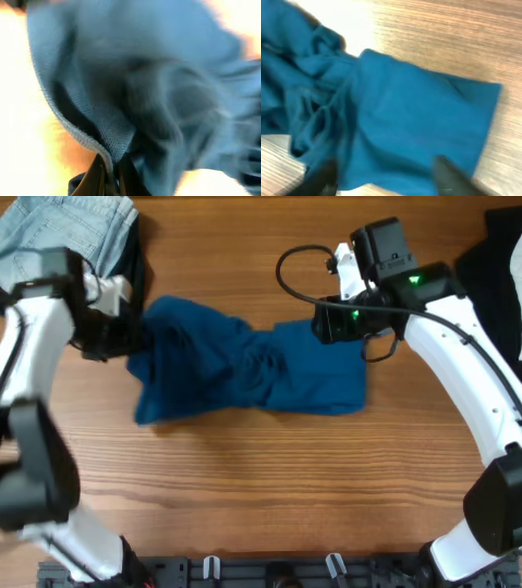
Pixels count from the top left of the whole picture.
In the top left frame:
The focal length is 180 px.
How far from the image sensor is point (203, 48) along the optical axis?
211 mm

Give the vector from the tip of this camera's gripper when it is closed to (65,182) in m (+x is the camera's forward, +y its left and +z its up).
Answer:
(0.079, 0.056, -0.052)

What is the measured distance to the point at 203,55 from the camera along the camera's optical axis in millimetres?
214

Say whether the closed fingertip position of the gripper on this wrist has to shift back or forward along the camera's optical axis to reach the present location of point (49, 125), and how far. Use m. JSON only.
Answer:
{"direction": "forward", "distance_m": 0.056}

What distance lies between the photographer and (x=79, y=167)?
0.176m

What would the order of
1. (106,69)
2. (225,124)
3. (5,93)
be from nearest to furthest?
(5,93)
(106,69)
(225,124)

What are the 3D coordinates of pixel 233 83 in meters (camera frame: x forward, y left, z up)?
(0.249, -0.137, 0.019)

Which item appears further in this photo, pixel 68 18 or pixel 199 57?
pixel 199 57

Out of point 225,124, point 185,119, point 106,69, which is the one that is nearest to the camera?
point 106,69

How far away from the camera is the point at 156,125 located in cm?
18.4

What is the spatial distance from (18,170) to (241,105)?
287mm

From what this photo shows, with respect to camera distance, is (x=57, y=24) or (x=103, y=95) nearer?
(x=57, y=24)

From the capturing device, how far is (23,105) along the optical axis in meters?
0.136

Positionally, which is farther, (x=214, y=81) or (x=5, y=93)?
(x=214, y=81)

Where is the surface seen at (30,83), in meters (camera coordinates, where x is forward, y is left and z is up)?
(0.134, 0.081, 0.011)

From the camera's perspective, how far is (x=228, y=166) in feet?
0.878

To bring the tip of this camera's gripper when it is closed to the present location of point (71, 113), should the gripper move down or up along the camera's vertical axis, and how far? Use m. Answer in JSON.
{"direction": "up", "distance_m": 0.021}

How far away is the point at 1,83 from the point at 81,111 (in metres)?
0.065

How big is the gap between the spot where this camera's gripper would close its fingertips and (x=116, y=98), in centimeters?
7.7

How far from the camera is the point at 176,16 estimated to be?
0.593ft

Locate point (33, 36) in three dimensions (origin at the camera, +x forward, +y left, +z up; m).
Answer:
(0.124, 0.073, 0.046)

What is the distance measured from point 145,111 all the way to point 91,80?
0.201 ft

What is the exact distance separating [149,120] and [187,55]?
0.276ft

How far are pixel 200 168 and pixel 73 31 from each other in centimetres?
22.9

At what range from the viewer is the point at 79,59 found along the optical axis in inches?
5.75

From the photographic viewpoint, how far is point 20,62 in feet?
0.418

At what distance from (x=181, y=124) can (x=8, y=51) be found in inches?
7.22
